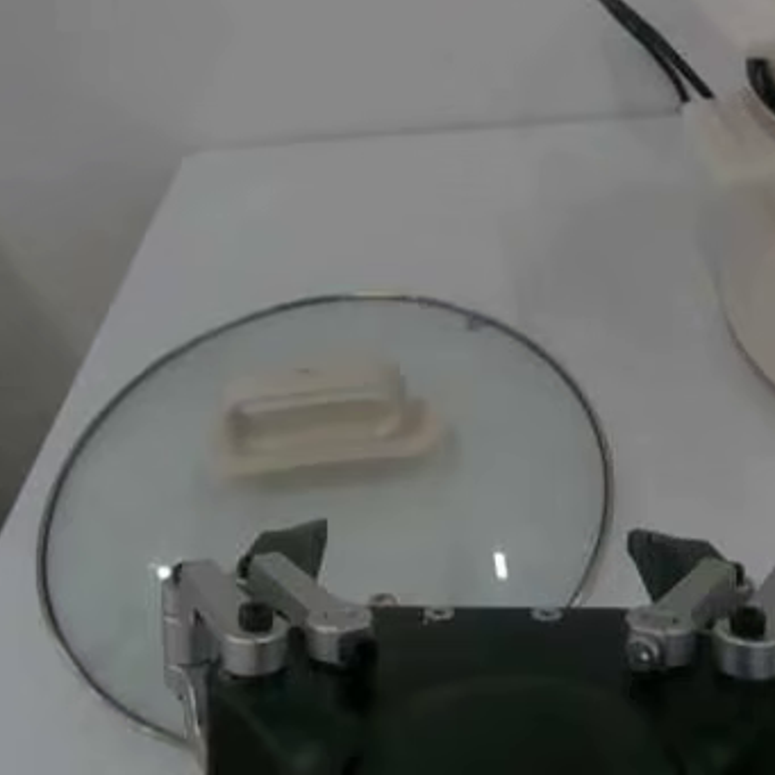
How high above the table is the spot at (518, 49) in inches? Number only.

2.6

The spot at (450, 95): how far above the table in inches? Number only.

1.2

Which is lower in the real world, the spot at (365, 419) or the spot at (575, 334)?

spot at (575, 334)

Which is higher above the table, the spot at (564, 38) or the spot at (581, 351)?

spot at (564, 38)

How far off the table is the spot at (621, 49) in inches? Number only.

2.3

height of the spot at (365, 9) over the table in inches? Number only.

4.2

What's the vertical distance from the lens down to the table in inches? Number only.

12.1

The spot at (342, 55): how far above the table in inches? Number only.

2.9

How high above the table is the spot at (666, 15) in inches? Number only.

3.4

